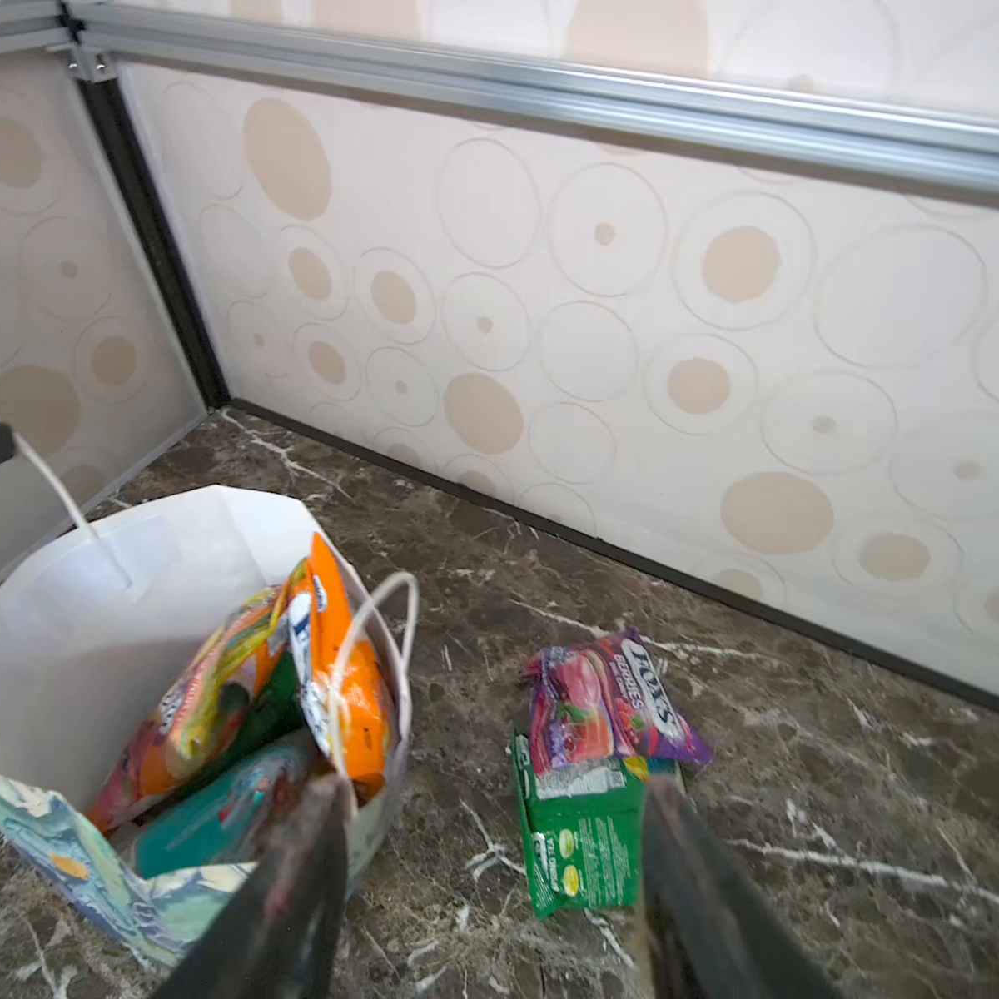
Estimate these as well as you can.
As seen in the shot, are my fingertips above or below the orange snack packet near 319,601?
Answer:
Below
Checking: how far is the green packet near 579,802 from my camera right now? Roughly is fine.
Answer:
45 cm
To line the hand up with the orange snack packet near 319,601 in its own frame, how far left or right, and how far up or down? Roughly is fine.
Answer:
10 cm left, 11 cm down
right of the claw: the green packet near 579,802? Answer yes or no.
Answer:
Yes
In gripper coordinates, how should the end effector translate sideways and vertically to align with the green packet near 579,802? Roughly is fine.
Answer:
7 cm right, 32 cm down
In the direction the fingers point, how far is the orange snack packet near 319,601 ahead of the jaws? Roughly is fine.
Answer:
20 cm
